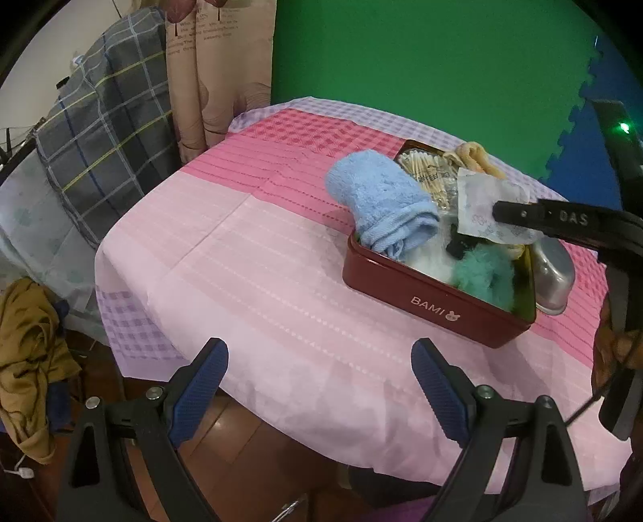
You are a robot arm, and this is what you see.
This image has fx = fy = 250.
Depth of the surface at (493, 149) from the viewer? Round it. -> Approximately 42 centimetres
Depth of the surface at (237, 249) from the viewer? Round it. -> Approximately 23 centimetres
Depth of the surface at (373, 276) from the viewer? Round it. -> Approximately 19 centimetres
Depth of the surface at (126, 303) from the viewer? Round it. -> Approximately 29 centimetres
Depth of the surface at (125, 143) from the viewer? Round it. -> Approximately 47 centimetres
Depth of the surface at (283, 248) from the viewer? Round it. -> Approximately 24 centimetres
